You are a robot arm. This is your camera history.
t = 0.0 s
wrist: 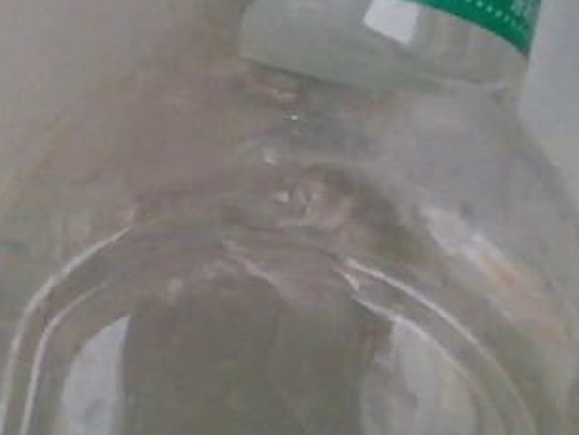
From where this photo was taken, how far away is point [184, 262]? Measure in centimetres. 10.2 centimetres
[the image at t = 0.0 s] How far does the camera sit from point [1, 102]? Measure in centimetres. 10.6 centimetres
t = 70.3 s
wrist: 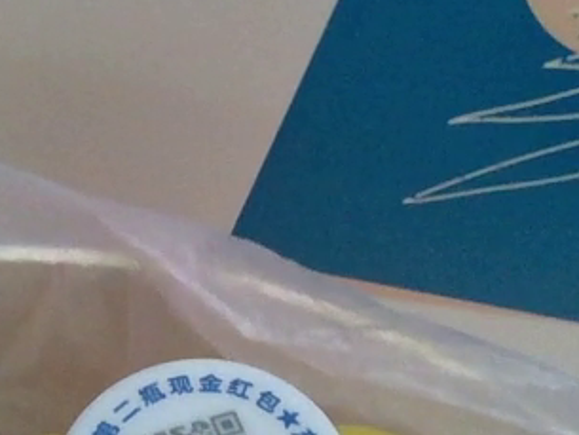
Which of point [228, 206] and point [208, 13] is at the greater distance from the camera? Point [228, 206]
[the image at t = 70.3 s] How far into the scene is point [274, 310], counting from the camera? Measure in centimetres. 12.2 centimetres
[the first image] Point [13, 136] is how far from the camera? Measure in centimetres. 10.6 centimetres
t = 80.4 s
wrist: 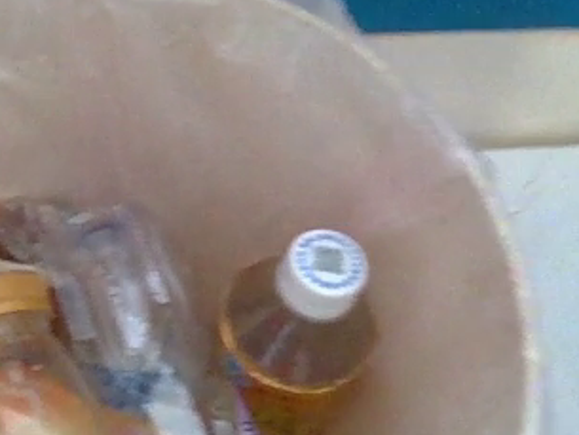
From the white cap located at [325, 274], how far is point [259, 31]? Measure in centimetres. 9.2 centimetres
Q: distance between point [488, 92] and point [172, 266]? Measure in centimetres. 35.2 centimetres
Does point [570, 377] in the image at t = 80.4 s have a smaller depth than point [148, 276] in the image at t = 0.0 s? No
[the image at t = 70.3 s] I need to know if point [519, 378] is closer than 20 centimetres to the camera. Yes
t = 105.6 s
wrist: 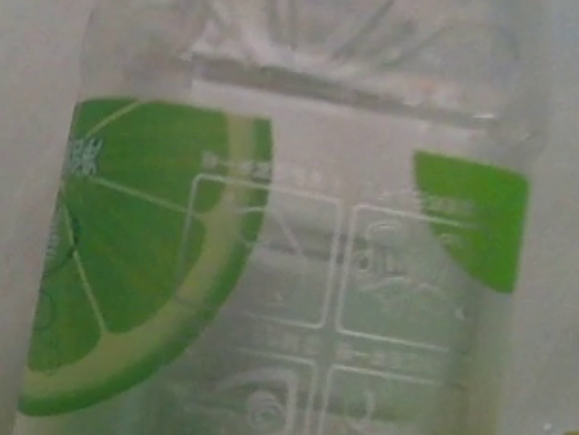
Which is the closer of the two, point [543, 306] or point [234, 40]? Point [234, 40]
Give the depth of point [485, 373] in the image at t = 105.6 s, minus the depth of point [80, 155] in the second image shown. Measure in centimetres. -20.1 centimetres
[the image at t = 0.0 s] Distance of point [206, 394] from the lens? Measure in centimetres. 10.0 centimetres
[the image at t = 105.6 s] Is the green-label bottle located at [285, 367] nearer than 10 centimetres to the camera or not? Yes
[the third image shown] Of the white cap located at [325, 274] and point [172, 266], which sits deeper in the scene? Point [172, 266]
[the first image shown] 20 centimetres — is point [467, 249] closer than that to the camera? Yes
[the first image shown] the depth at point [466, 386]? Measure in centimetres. 10.3 centimetres
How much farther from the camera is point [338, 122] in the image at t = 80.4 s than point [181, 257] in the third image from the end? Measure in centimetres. 15.0 centimetres
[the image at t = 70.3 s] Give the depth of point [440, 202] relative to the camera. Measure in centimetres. 31.2 centimetres
